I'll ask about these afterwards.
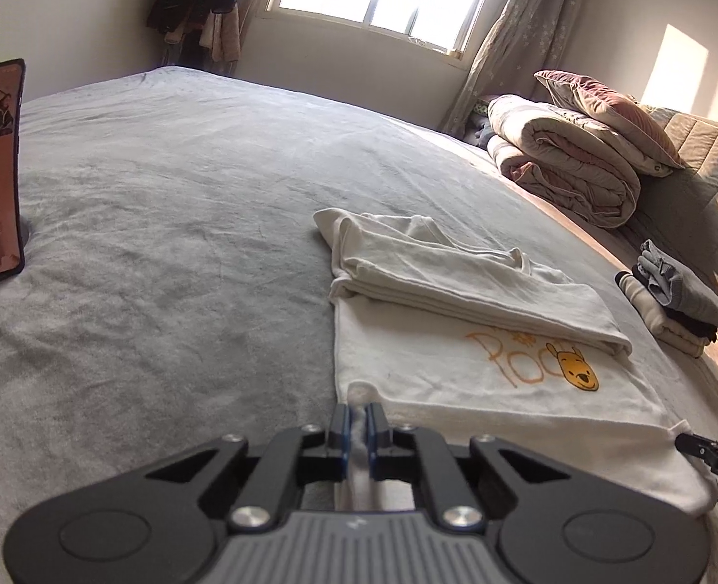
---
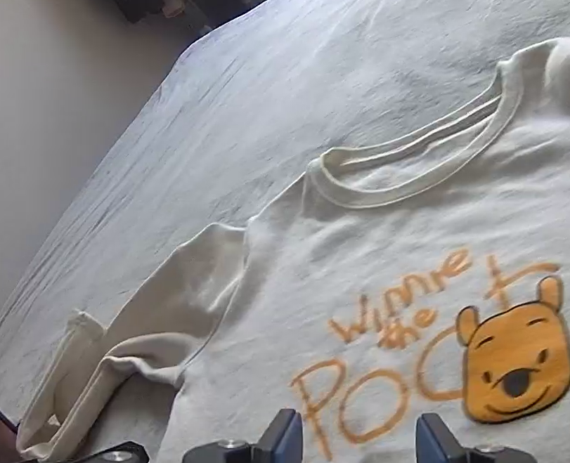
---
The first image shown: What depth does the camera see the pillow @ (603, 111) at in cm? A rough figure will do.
86 centimeters
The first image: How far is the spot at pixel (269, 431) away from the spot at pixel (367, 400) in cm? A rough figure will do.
5 centimeters
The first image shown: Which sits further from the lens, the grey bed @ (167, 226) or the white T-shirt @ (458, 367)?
The grey bed
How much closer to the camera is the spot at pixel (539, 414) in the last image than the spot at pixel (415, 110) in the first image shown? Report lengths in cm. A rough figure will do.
210 centimeters
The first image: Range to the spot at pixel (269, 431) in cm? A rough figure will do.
16 centimeters
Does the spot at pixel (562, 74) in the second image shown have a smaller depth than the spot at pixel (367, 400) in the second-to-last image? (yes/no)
No
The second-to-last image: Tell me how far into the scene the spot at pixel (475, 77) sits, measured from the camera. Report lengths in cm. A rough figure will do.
193 centimeters
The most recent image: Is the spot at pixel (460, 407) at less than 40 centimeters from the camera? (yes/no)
Yes
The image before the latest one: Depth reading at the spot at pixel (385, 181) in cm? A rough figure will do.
54 centimeters
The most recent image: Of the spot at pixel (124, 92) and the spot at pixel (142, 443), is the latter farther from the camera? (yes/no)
No
